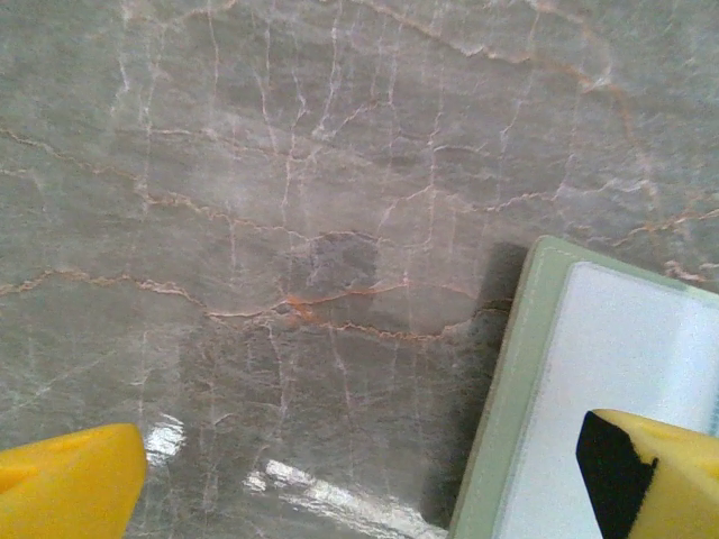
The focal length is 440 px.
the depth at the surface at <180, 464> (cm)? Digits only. 13.6
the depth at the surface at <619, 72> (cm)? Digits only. 14.5
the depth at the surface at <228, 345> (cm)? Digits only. 13.7
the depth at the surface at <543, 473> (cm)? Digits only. 14.1
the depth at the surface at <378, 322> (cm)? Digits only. 14.0
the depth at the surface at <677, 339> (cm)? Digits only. 13.8
